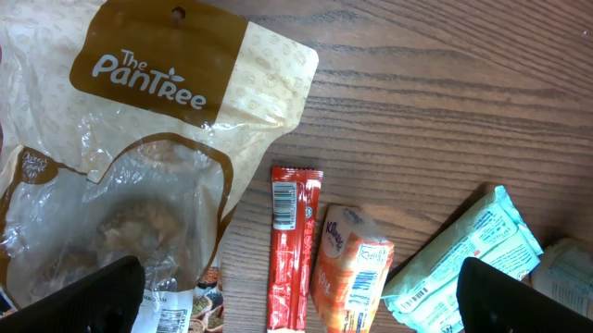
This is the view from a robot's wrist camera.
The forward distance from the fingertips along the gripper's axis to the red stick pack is 0.100 meters.
